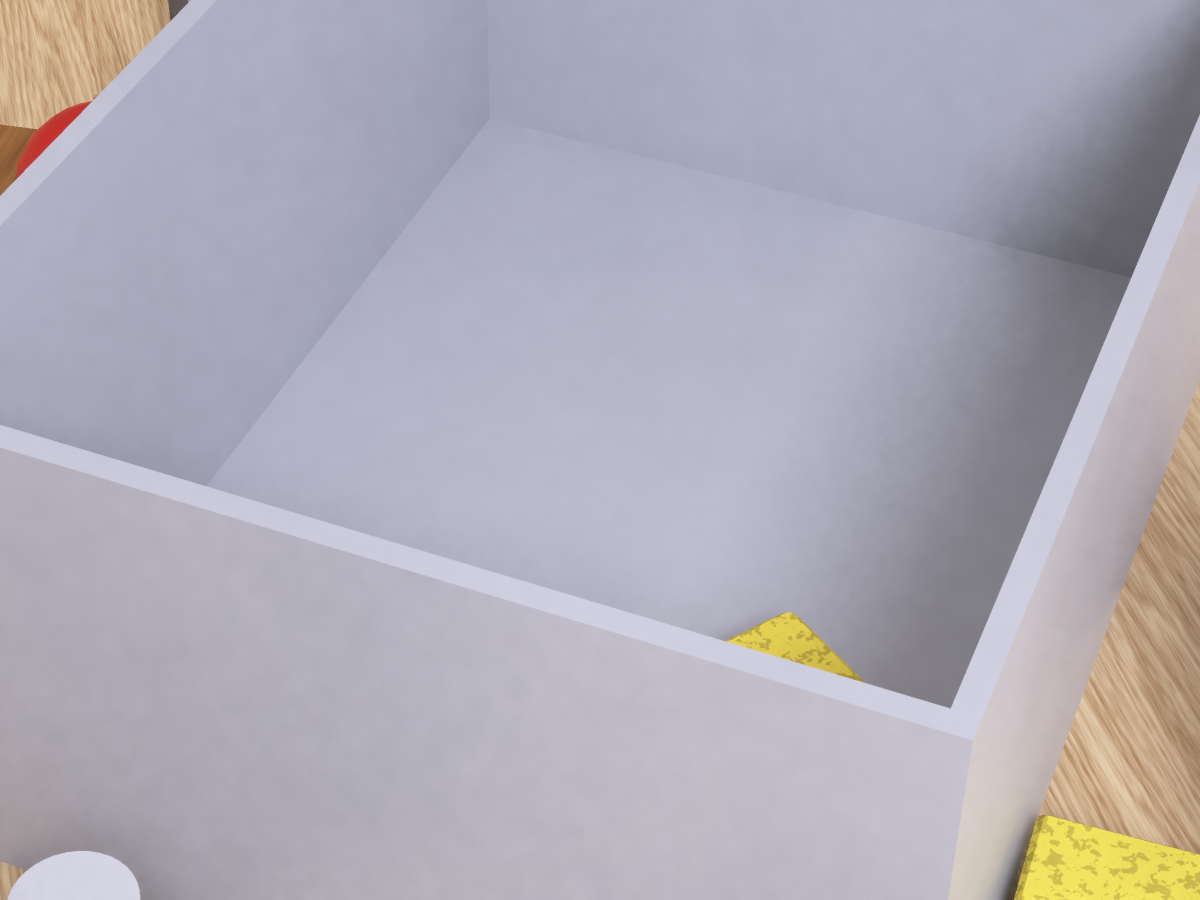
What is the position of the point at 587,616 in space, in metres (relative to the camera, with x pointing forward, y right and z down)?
(0.604, -0.003, 0.038)

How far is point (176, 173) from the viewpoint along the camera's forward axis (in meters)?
0.80

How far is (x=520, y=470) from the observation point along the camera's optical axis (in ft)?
2.91

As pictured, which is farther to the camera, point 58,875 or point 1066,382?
point 1066,382

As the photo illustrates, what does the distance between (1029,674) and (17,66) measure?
1.897 feet

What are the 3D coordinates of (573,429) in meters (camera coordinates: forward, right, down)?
(0.904, -0.009, -0.007)

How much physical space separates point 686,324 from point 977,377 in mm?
105

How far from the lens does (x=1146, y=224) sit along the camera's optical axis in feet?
3.13

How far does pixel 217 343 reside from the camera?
33.82 inches

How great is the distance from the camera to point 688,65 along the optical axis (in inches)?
38.87

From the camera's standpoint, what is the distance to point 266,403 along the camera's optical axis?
2.983ft

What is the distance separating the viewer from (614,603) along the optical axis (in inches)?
33.15

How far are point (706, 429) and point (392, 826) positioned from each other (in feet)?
0.86

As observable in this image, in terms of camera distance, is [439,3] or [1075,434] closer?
[1075,434]

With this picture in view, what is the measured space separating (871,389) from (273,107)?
0.752 ft

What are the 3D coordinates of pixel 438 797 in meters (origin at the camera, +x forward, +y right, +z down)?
(0.665, -0.041, 0.087)

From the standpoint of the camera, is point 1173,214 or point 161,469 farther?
point 161,469

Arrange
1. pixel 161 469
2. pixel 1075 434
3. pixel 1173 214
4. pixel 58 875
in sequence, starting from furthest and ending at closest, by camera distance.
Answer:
1. pixel 161 469
2. pixel 1173 214
3. pixel 1075 434
4. pixel 58 875

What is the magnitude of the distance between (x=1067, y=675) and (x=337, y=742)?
0.709 ft

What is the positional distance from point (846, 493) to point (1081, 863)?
0.19 metres

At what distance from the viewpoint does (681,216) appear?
995mm

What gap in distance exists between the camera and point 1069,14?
0.91 metres

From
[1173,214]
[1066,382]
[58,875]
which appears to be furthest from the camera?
[1066,382]
